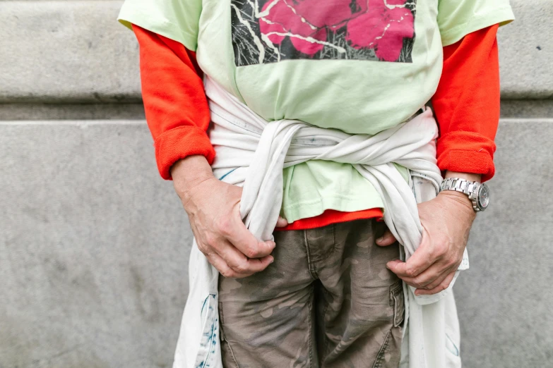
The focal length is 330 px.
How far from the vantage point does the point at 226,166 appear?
27.5 inches

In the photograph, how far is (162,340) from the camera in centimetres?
132

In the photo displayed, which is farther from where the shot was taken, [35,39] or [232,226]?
[35,39]

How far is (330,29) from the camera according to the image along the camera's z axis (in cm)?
58

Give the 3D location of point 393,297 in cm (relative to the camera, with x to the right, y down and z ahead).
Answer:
(26, 25, 73)

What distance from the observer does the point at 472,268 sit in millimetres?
1227

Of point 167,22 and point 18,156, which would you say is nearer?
point 167,22

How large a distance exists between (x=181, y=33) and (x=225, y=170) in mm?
292

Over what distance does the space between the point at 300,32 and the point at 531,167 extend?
3.31 ft

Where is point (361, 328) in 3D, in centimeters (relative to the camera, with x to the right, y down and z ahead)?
(19, 32, 73)

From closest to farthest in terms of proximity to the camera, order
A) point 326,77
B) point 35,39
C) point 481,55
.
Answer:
point 326,77 < point 481,55 < point 35,39

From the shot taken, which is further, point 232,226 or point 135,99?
point 135,99

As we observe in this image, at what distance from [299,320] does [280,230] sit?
0.25m

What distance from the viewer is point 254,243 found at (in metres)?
0.61

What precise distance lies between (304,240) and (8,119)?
121 centimetres

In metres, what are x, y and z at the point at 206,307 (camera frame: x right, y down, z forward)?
(-0.15, 0.27, 0.72)

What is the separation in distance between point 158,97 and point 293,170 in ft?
1.02

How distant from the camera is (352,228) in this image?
0.71 meters

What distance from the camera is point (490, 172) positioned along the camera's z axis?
70cm

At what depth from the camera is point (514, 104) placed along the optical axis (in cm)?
113

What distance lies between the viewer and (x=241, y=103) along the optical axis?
68 cm

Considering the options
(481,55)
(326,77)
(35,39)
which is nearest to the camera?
(326,77)

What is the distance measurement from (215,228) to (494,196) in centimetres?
103
